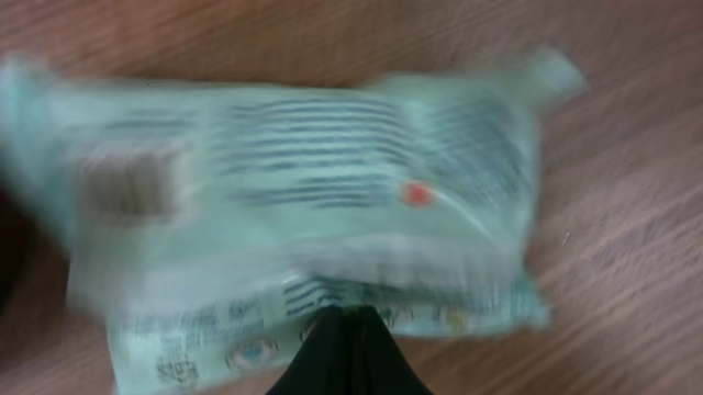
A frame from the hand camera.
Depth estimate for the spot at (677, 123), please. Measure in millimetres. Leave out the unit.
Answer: 127
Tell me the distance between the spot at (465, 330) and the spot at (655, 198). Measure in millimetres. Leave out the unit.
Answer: 86
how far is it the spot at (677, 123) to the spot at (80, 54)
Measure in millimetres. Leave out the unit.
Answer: 188
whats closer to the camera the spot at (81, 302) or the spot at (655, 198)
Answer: spot at (81, 302)
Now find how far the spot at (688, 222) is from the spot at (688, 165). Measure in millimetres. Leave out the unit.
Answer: 22
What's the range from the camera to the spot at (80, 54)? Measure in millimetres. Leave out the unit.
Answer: 88
